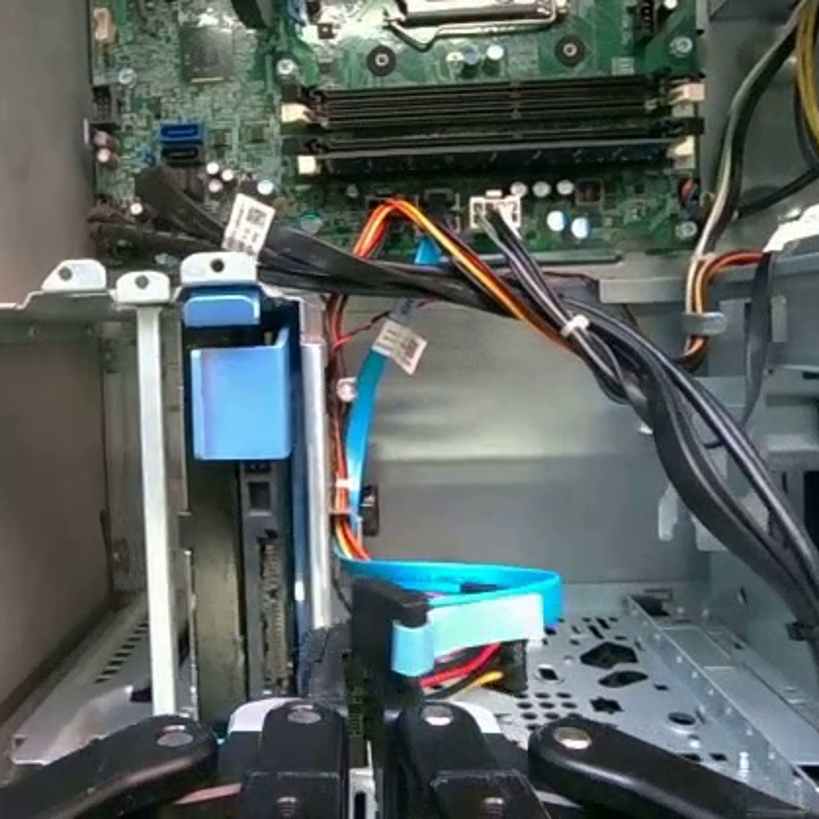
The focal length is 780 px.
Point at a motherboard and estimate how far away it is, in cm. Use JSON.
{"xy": [468, 47], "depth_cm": 30.8}
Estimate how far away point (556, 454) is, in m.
0.332
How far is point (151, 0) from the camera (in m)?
0.318
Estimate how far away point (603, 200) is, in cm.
30.8
